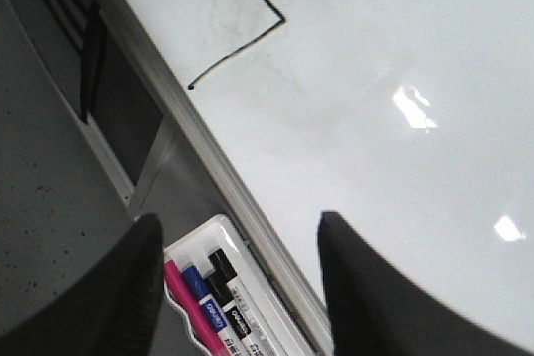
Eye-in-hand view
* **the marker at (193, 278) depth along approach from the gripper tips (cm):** 28
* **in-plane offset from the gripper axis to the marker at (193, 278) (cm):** 5 left and 23 down
